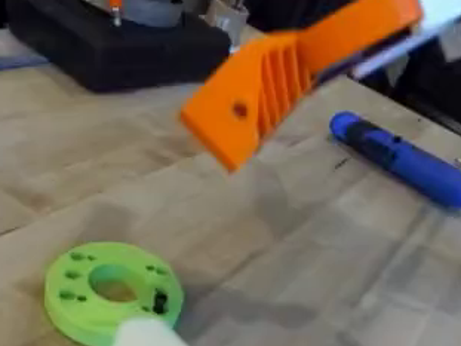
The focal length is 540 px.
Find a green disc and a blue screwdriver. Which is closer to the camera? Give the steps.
Green disc: pixel (113, 284), depth ~ 38.2 cm
Blue screwdriver: pixel (403, 159), depth ~ 67.2 cm
Comparison: 38.2 < 67.2
Closer to the camera: green disc
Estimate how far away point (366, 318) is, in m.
0.450
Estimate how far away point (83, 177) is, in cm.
47.8
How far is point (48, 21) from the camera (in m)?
0.609
